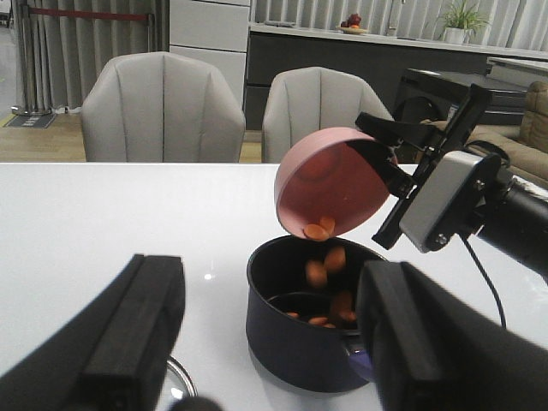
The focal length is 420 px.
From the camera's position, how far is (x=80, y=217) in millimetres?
670

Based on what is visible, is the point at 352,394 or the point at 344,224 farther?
the point at 344,224

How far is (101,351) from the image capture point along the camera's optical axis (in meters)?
0.077

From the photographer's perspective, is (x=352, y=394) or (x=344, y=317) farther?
(x=344, y=317)

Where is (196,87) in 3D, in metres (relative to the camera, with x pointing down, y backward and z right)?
(-0.309, -1.316, -0.245)

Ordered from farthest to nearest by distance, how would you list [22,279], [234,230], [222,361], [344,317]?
[234,230] > [22,279] > [344,317] > [222,361]

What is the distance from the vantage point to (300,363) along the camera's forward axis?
1.316ft

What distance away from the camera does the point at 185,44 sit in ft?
9.457

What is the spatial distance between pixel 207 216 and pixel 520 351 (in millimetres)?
663

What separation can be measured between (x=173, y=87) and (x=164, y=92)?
0.031 m

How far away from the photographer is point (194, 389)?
40.1cm

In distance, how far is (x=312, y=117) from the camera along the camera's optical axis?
1425 millimetres

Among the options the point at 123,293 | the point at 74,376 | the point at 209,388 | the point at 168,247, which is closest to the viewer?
the point at 74,376

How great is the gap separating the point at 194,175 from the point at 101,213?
0.227m

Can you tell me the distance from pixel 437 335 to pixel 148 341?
58mm

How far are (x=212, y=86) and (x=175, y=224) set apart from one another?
0.736m

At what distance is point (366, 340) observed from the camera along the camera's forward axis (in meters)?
0.108

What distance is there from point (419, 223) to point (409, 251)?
41.0 centimetres

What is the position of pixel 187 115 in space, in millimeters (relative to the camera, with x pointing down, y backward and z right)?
(-224, -1324, -273)

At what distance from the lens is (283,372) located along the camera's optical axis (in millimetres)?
416

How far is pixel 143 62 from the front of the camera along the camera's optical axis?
1.278 m

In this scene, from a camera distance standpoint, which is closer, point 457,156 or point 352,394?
point 457,156

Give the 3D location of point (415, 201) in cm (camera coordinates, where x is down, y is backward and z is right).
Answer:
(1.1, -30.4, 10.2)
